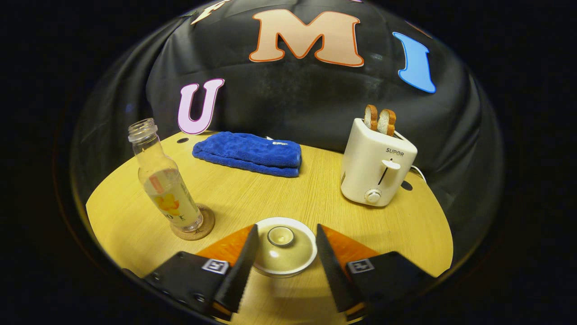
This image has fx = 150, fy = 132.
Which has the larger depth value, the point at (283,127) or the point at (398,208)? Reply in plain English.
The point at (283,127) lies farther out.

Which has the larger depth value, the point at (252,159) or the point at (311,144)? Reply in plain English.
The point at (311,144) lies farther out.

Which has the larger depth value, the point at (238,176) or the point at (223,203)? Reply in plain English.
The point at (238,176) lies farther out.

The point at (182,103): more than 100 centimetres from the lens or not?
No.

